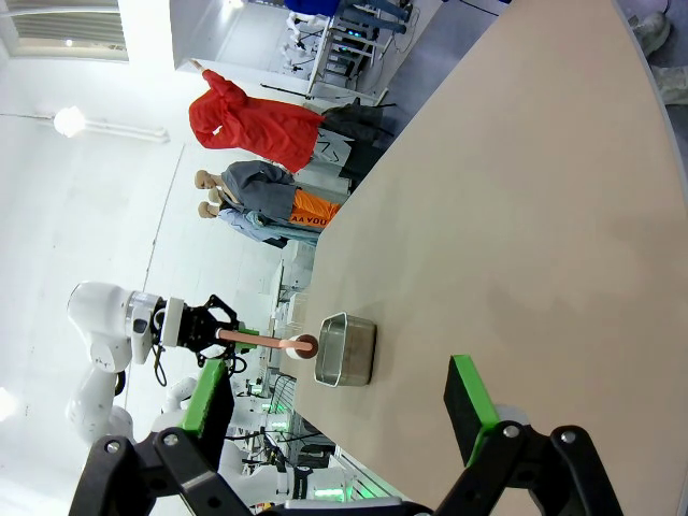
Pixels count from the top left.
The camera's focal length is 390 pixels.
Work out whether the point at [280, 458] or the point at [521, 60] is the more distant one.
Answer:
point at [280, 458]
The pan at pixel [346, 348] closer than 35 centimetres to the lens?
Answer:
no
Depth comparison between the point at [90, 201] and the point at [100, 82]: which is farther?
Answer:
point at [90, 201]
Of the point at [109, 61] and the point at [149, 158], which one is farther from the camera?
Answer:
point at [149, 158]
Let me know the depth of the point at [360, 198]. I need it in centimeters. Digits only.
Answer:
91
